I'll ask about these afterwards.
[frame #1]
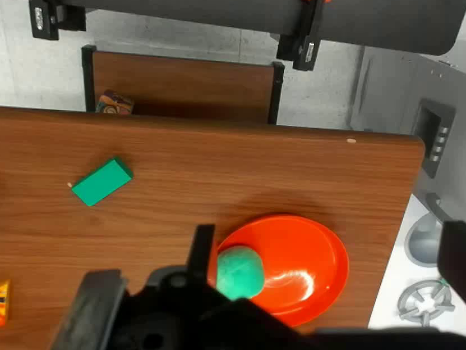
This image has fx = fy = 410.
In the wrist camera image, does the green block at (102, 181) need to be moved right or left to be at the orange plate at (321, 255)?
right

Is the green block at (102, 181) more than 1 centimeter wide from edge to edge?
Yes

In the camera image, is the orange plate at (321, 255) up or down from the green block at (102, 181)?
down

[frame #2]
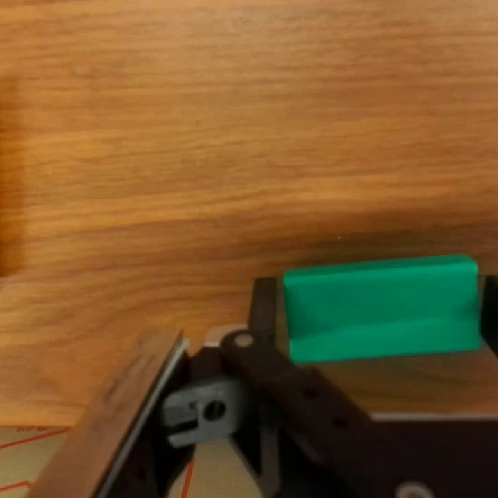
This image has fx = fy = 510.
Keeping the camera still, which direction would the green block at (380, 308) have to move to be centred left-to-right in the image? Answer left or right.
left

